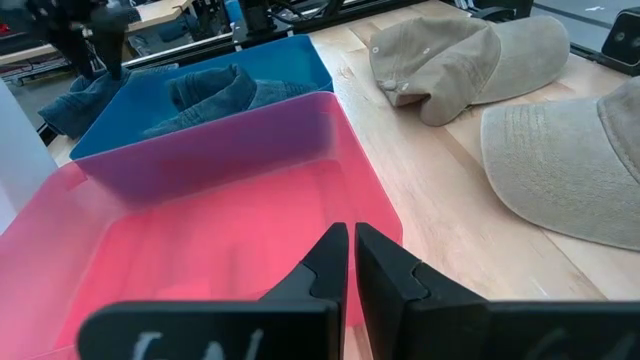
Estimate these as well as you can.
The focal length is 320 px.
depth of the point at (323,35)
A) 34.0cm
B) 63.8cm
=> B)
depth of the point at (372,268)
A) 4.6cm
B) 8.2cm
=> B)
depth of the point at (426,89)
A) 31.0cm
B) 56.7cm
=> A)
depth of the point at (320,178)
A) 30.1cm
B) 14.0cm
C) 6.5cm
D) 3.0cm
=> A)
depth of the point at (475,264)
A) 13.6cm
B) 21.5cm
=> B)
